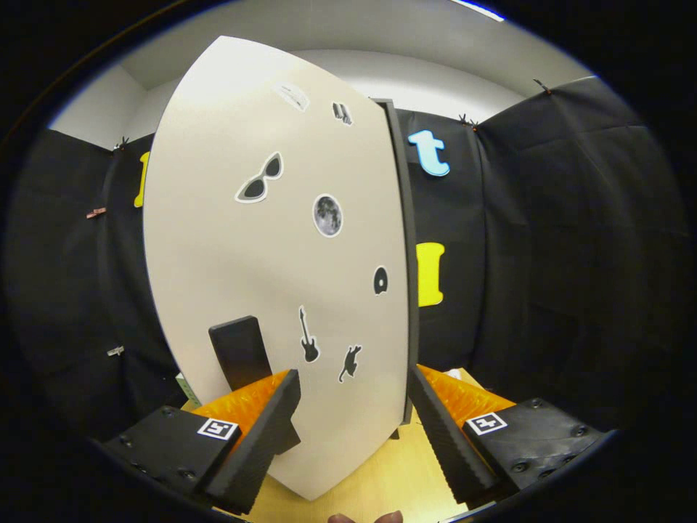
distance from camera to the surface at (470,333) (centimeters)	104.7
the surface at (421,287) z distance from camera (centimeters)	99.9
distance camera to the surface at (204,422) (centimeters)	5.9
